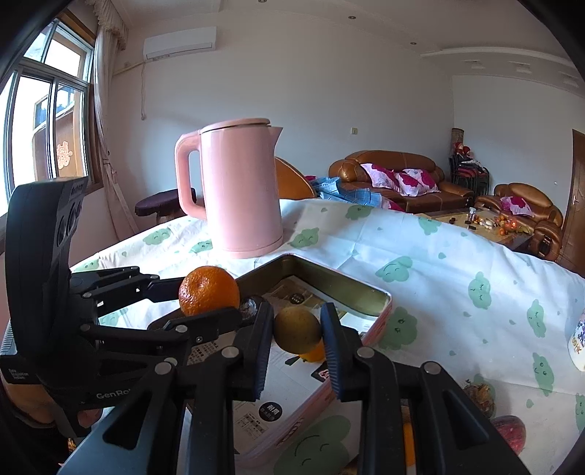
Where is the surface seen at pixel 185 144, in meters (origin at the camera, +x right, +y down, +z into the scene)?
(-0.194, -0.189, 0.328)

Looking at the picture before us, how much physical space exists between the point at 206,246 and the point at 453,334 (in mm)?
434

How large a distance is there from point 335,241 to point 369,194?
1303mm

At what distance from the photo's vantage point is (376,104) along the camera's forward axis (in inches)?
98.03

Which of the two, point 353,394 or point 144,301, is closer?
point 353,394

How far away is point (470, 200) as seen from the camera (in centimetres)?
256.0

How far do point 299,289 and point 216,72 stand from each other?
2608 millimetres

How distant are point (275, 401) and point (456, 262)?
12.64 inches

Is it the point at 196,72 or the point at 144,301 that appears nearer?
the point at 144,301

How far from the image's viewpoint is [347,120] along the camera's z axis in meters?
2.48

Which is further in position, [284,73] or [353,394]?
[284,73]

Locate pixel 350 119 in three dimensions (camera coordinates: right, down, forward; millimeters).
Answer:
(717, -1714, 2487)

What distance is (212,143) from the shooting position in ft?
1.00

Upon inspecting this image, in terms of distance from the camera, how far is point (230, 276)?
0.16 metres

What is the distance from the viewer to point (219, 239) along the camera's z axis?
380 mm

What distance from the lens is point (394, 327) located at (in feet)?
0.74

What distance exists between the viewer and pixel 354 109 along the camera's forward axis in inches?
96.01

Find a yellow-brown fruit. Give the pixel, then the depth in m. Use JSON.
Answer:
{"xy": [297, 329], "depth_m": 0.107}
